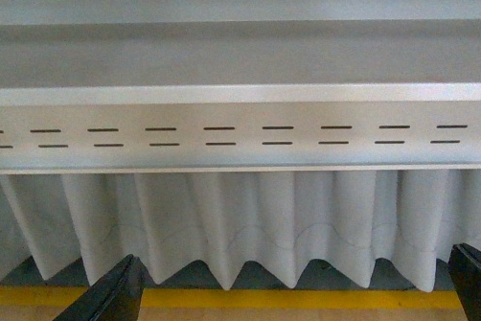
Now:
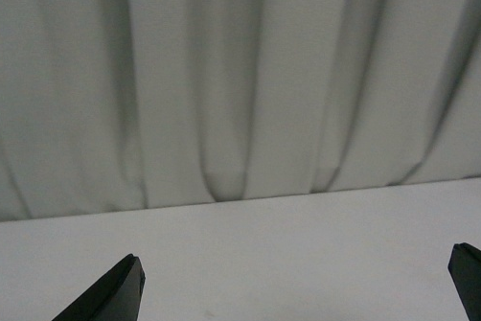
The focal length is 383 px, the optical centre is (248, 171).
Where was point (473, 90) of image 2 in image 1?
out of view
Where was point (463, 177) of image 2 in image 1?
out of view
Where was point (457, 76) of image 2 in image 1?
out of view
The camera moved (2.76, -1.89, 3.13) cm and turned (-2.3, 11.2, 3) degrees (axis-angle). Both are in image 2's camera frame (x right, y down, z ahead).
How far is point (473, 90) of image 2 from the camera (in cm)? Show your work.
Match in image 1: out of view, so can't triangulate
Estimated depth ≈ 47.0 cm
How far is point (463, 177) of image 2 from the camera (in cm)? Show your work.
Match in image 1: out of view, so can't triangulate
Estimated depth ≈ 60.5 cm
